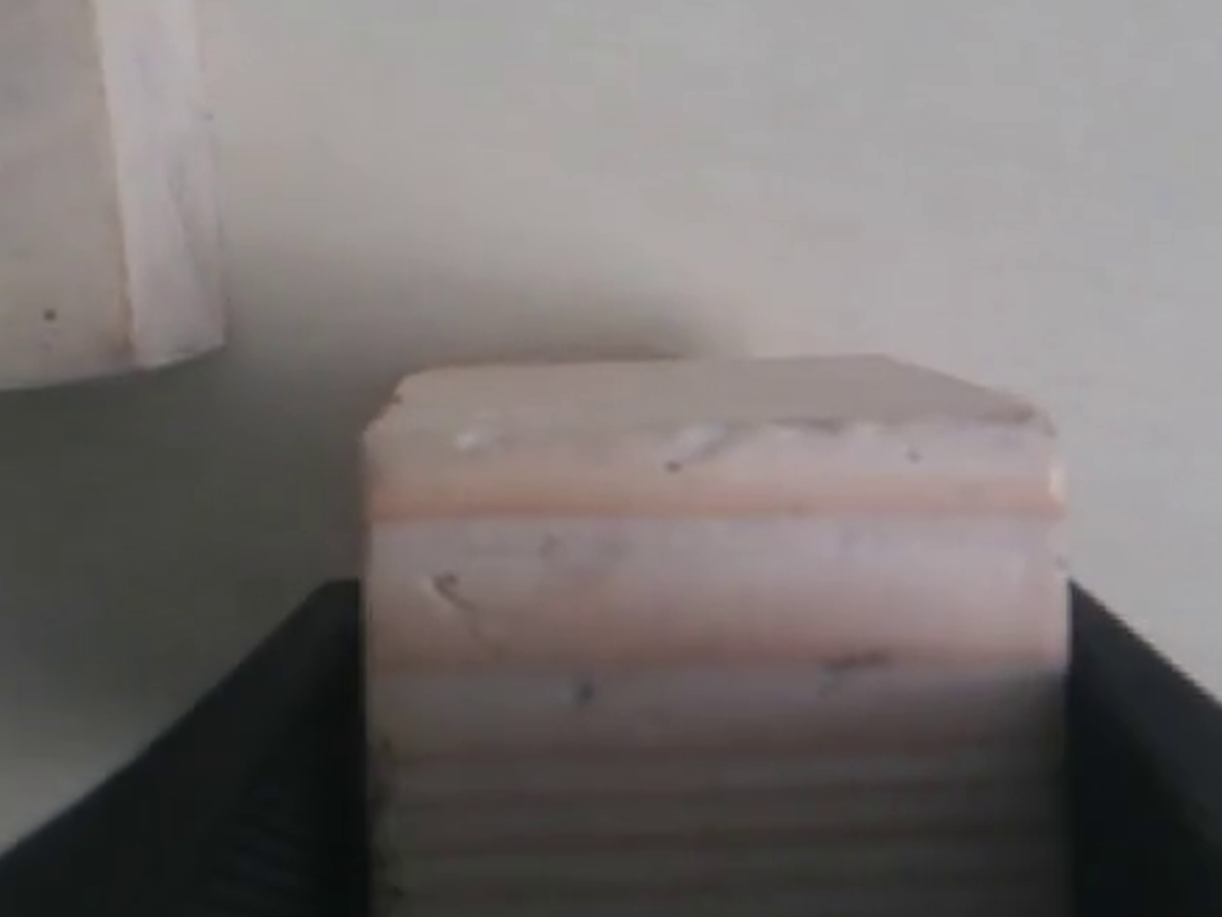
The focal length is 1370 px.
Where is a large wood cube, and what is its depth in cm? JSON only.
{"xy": [717, 623], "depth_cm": 9.4}
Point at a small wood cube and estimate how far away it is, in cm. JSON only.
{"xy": [6, 229], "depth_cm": 11.0}
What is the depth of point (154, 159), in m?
0.123
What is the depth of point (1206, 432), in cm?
16.4
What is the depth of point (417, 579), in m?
0.093
